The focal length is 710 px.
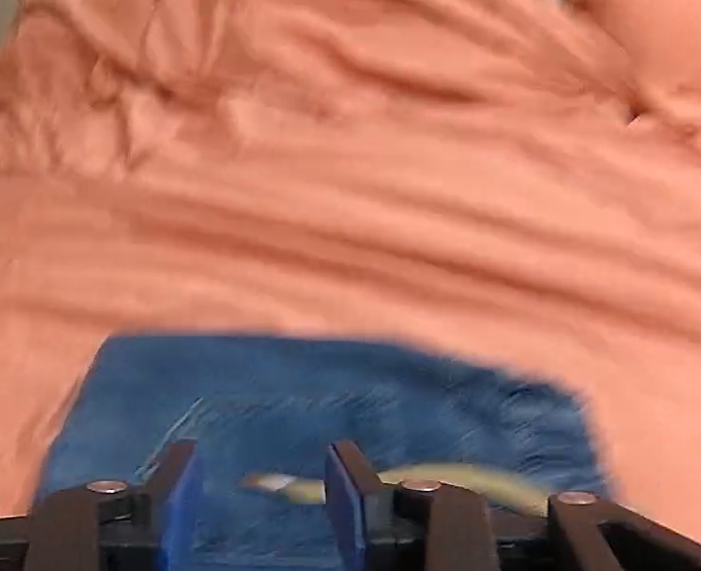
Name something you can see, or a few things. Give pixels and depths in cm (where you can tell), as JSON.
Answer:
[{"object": "orange bed sheet", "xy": [354, 243], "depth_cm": 61.8}, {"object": "tan belt", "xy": [449, 477]}]

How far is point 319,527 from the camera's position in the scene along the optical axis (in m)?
0.330

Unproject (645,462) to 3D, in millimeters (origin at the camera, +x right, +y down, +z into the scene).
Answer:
(201, 117, 439)

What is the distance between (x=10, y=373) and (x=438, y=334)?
0.310 meters

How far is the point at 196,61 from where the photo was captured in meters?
0.941

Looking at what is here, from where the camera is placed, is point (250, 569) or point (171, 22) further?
point (171, 22)

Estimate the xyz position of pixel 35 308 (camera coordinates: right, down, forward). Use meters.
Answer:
(-0.231, 0.018, 0.486)

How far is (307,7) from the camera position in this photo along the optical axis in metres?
0.983

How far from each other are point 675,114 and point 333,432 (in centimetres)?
91.4

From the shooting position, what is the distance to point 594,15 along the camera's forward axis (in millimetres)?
1203

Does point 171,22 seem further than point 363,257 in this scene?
Yes

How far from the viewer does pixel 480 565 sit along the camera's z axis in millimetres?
81

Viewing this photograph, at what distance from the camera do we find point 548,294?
0.596 m

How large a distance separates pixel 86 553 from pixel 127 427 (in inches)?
12.49

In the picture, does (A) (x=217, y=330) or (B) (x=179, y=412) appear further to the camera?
(A) (x=217, y=330)

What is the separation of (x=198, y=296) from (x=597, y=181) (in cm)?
51.4

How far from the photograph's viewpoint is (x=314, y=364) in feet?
1.438

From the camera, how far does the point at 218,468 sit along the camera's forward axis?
0.362m
